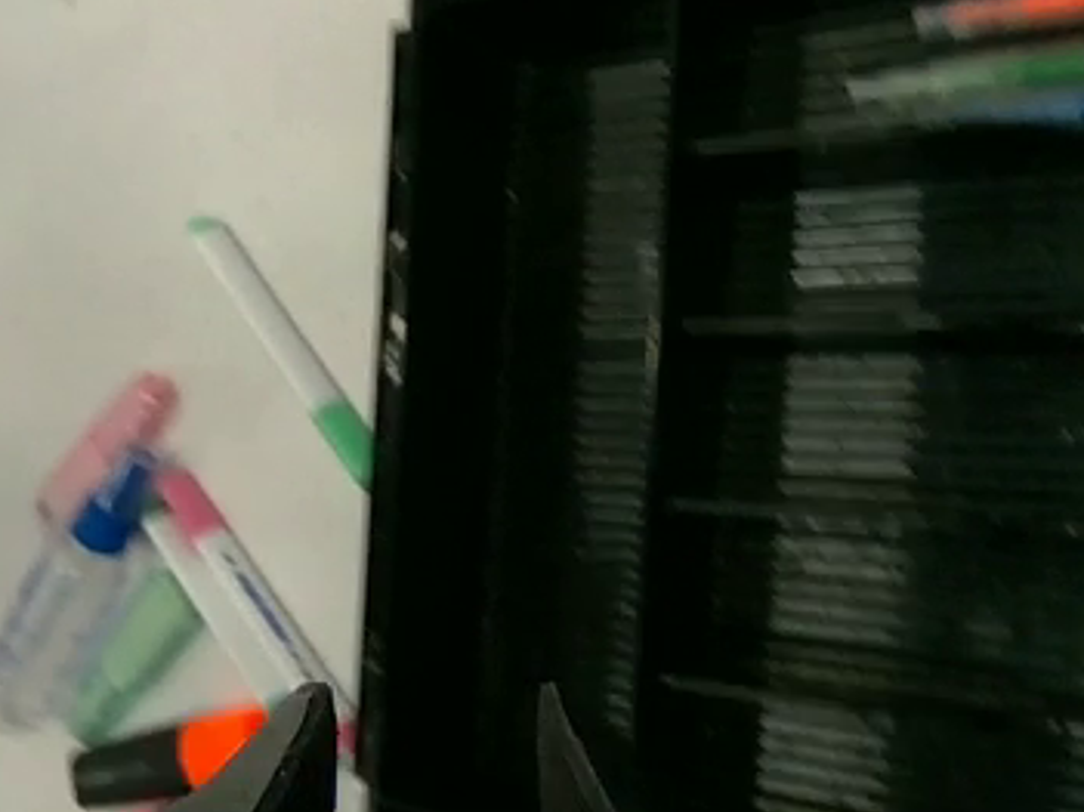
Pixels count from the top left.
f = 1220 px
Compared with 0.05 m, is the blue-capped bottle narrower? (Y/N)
Y
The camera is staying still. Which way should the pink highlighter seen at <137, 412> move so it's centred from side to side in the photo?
Right
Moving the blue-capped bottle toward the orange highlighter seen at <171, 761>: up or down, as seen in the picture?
Down
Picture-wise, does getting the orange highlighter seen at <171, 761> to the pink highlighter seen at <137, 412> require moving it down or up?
Up
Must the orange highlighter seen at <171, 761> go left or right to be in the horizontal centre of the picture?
Right
